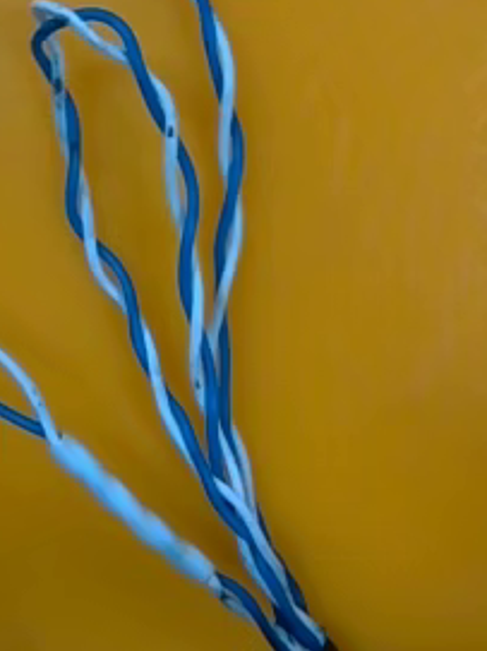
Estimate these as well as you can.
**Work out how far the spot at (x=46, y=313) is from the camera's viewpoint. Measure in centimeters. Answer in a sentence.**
The camera is separated from the spot at (x=46, y=313) by 9.7 centimeters.

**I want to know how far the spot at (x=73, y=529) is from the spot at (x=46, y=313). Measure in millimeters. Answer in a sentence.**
Going straight from the spot at (x=73, y=529) to the spot at (x=46, y=313) covers 23 millimeters.

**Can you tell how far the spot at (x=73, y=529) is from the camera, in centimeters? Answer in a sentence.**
From where the picture was taken, the spot at (x=73, y=529) is about 10.1 centimeters away.

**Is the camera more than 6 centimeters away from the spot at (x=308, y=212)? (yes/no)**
Yes

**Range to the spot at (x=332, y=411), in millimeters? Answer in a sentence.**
From the lens, the spot at (x=332, y=411) is about 99 millimeters away.

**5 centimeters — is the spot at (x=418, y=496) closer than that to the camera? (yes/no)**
No

